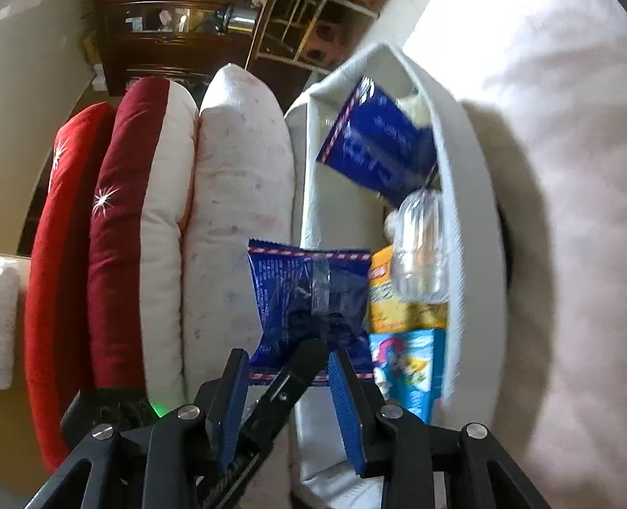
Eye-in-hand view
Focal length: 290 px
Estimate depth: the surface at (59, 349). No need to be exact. approx. 19 cm
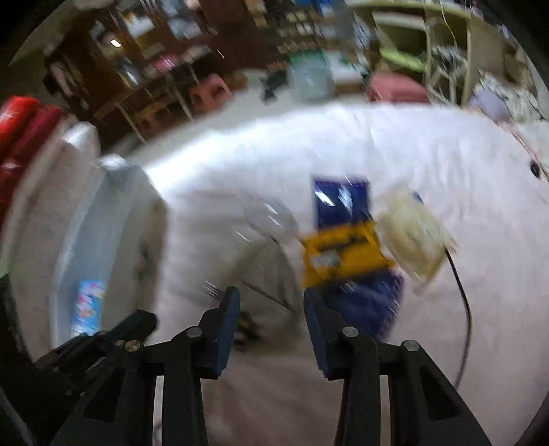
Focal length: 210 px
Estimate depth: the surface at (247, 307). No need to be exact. approx. 21 cm
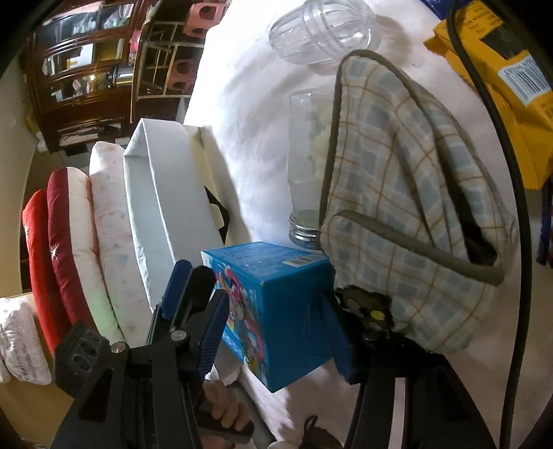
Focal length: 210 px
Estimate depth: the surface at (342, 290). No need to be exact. approx. 8 cm
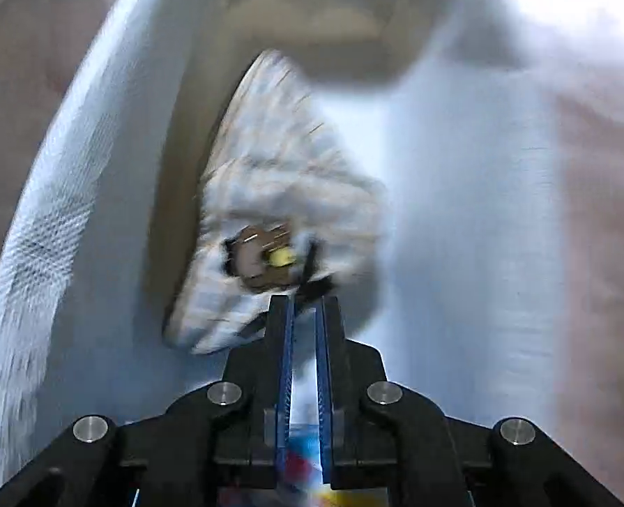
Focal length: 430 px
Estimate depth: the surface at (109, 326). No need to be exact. approx. 11 cm
